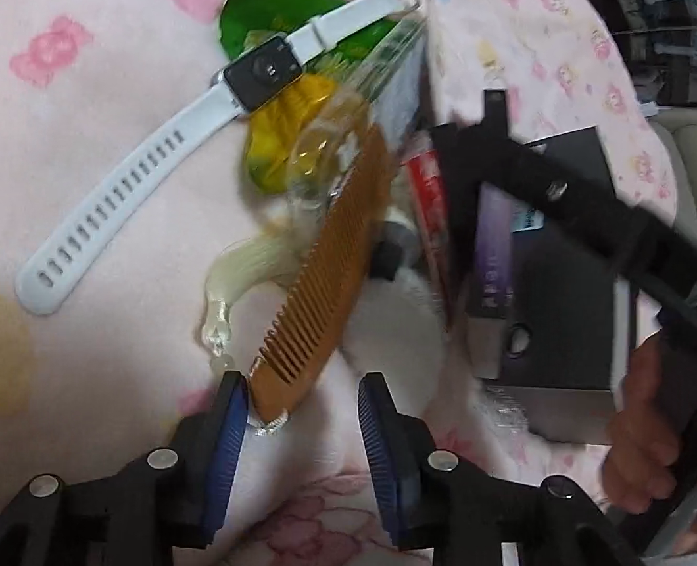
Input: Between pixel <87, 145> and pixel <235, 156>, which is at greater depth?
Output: Pixel <235, 156>.
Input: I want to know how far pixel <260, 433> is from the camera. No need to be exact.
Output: 128 millimetres.
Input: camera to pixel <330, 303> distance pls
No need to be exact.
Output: 145 millimetres.
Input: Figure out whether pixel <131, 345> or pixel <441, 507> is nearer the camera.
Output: Pixel <441, 507>.
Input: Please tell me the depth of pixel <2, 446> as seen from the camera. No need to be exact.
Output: 70 millimetres.
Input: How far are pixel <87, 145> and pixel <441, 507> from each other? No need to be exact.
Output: 139 millimetres.
